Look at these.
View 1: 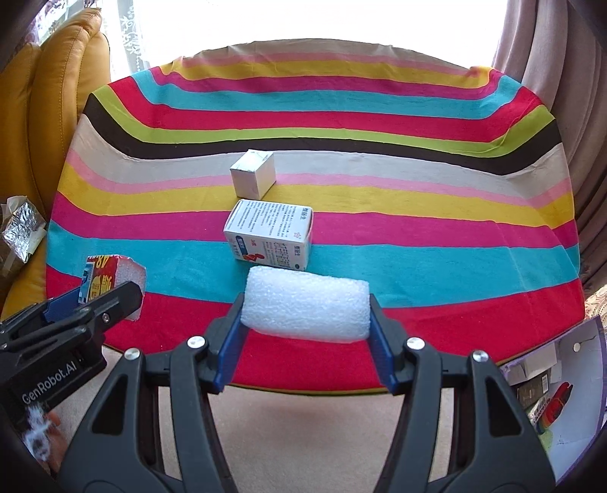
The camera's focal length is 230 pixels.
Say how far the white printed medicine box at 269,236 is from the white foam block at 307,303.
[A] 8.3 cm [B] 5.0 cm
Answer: A
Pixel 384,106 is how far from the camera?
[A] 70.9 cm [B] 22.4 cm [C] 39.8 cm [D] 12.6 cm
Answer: C
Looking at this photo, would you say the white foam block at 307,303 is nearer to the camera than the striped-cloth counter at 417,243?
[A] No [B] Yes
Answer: B
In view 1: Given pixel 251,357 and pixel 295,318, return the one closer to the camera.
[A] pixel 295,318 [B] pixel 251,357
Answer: A
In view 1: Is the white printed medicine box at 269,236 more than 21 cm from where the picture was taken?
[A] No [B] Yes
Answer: A
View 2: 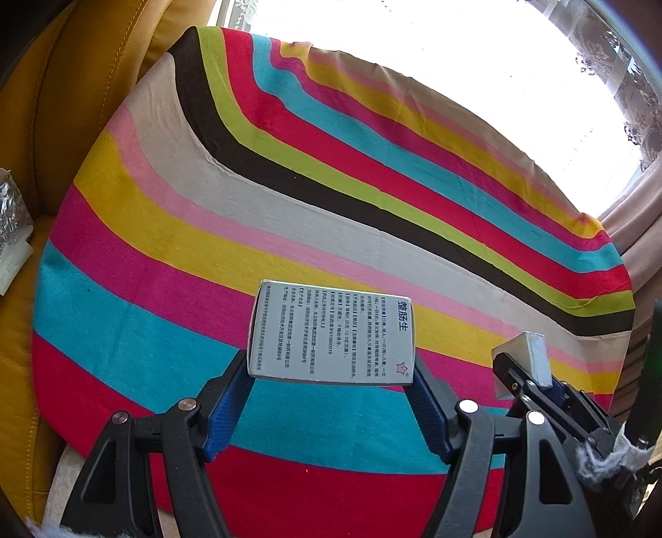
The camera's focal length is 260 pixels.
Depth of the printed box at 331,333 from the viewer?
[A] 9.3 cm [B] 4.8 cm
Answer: A
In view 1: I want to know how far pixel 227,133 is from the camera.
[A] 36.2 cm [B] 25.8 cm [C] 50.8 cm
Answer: A
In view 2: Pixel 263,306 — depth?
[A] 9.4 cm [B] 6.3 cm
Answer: A
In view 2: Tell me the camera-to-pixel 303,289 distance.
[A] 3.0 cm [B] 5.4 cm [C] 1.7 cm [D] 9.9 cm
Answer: D
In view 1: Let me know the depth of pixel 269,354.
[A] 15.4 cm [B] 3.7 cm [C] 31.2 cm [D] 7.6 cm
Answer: A
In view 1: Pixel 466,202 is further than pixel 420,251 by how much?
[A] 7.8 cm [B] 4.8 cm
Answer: B
